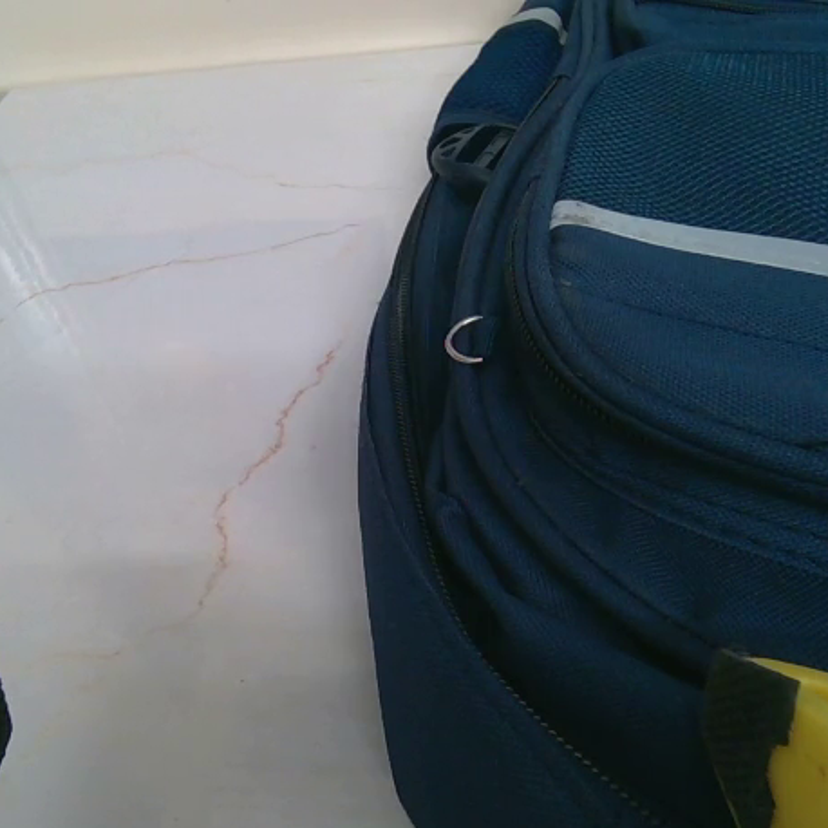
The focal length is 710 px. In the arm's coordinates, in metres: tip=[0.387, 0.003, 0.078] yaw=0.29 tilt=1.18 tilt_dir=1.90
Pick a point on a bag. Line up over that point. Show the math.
Bag: at (637, 443)
Going straight down, the gripper lands at: (383, 820)
Error right in the image: about 0.049 m
Error up in the image: about 0.042 m
Image right, in the arm's axes = (cos(yaw), sin(yaw)) = (cos(0.29), sin(0.29)) = (0.958, 0.286)
Image up, in the arm's axes = (-sin(yaw), cos(yaw)) = (-0.286, 0.958)
Move = error right * image right + error up * image up = 0.049 * (0.958, 0.286) + 0.042 * (-0.286, 0.958) = (0.035, 0.054) m
Goal = tip + move = (0.387, 0.003) + (0.035, 0.054) = (0.422, 0.057) m
Length of the move = sqrt(0.035^2 + 0.054^2) = 0.064 m
Lined up to begin with (within 0.02 m)? 0.064 >= 0.02, so no
